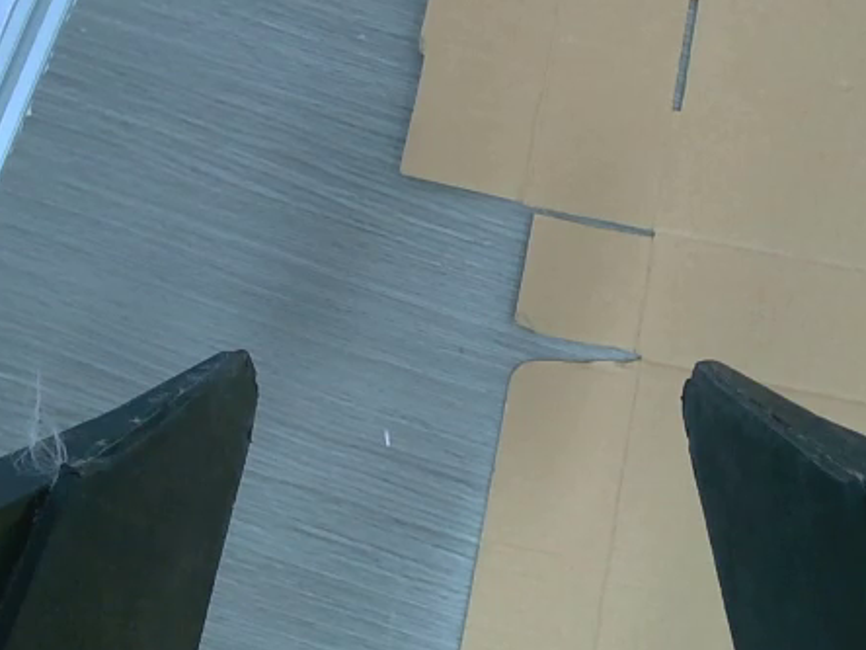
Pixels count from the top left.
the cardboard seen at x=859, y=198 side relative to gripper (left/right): right
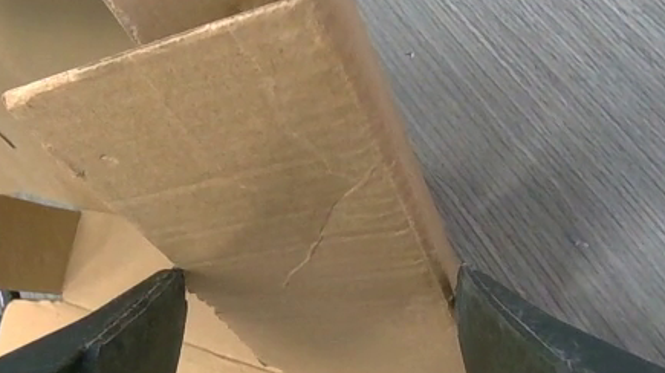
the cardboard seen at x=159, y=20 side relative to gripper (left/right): left
